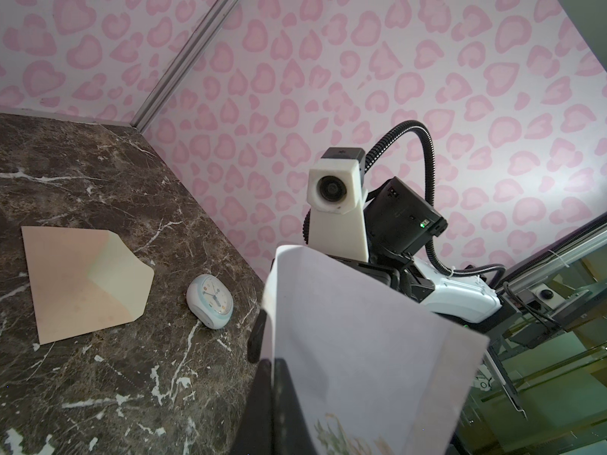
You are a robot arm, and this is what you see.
How much distance separates the camera from the envelope at <73, 283>? (in m) No need to be exact. Digits only. 0.31
How much distance separates the camera from pixel <409, 113>? (in m) No need to be exact. Digits only. 0.71
How much distance separates the camera from pixel <485, 170>? (in m) No need to be exact. Digits only. 0.73
How much distance separates the camera from pixel <325, 55>? (in m) No need to be exact. Digits only. 0.68
How much distance separates the camera from pixel <504, 93>? (in m) No need to be exact. Digits only. 0.69
How much distance separates the camera from pixel <408, 230>? (in m) No need to be exact. Digits only. 0.26
Range to pixel <345, 88>? (in m) No need to be exact. Digits only. 0.70
From this vantage point, how far off is pixel <264, 131>? (in m) No need to be exact. Digits only. 0.73
